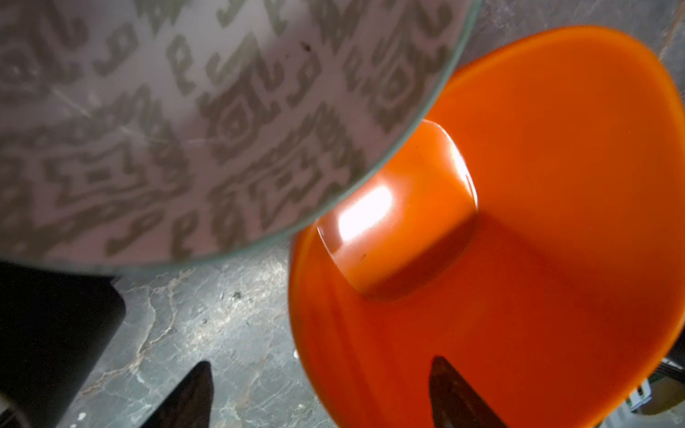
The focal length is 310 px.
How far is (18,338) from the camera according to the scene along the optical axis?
0.07 meters

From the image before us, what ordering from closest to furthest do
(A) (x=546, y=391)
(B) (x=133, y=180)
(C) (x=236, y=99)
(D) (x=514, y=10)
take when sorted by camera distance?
(B) (x=133, y=180) < (C) (x=236, y=99) < (A) (x=546, y=391) < (D) (x=514, y=10)

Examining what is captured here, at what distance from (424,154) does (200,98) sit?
0.318 feet

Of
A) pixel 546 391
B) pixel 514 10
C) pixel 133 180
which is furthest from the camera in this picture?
pixel 514 10

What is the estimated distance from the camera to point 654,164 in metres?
0.09

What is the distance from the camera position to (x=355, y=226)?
0.473ft

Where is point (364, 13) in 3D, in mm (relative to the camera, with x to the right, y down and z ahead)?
(5, -46, 75)

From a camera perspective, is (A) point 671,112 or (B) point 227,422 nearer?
(A) point 671,112

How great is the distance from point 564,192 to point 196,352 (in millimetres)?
167

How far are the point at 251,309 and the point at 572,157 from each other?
140 millimetres

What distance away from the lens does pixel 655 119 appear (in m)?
0.09

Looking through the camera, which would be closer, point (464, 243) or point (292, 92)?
point (292, 92)

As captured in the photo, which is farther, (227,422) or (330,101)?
(227,422)

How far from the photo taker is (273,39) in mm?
87

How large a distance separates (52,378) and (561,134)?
0.519 feet

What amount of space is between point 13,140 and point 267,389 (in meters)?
0.14

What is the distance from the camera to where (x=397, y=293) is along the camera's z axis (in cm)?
15.9

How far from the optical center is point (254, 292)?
144mm

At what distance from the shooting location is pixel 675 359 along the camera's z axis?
0.17 metres

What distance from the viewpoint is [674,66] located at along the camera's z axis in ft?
0.57

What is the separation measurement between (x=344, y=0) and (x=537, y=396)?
0.444 feet

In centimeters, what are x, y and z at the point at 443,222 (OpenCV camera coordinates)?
(4.9, 0.3, 15.5)

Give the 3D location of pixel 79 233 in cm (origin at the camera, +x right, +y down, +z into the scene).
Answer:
(-4.4, 0.3, 4.9)
